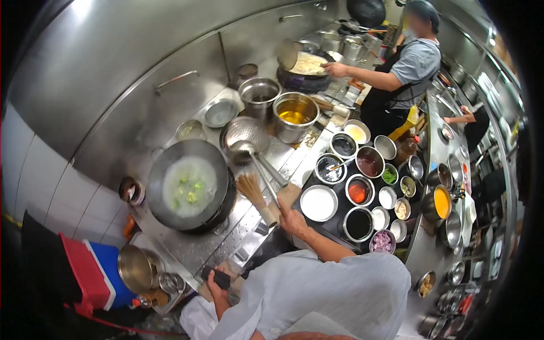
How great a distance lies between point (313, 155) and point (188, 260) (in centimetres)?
88.3

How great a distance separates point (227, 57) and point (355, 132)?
3.158 feet

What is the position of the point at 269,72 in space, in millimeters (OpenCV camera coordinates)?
(40, -673, 1194)

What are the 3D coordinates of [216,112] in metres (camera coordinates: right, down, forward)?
(-0.303, -0.310, 1.049)

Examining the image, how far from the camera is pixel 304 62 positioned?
1125 mm

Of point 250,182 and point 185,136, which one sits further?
point 185,136

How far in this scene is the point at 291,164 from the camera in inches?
36.50

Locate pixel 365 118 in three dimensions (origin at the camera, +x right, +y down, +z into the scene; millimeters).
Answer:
(749, -317, 1108)

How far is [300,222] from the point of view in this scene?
59.0 cm

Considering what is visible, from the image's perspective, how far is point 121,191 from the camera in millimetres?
752

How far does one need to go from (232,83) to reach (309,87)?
1.840 feet

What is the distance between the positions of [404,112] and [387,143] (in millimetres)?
317

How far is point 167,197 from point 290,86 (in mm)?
1022

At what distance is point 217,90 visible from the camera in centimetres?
115.0

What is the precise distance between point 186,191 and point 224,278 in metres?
0.432

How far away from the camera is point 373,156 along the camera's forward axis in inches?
32.04

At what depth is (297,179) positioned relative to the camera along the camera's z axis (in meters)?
0.844

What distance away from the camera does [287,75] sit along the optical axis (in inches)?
43.24

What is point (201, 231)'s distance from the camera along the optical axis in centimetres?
79.2
